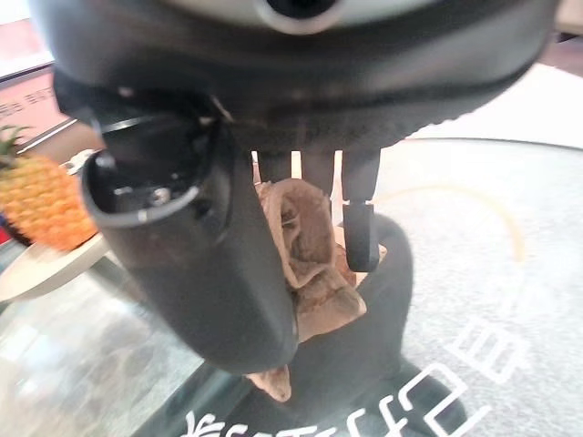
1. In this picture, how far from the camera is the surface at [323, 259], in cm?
10.1
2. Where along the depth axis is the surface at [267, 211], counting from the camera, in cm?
8.5
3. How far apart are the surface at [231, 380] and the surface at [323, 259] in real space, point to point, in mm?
109
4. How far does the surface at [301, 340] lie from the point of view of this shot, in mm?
103
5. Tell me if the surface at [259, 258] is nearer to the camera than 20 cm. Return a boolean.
True
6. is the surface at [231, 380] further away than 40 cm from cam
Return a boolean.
False
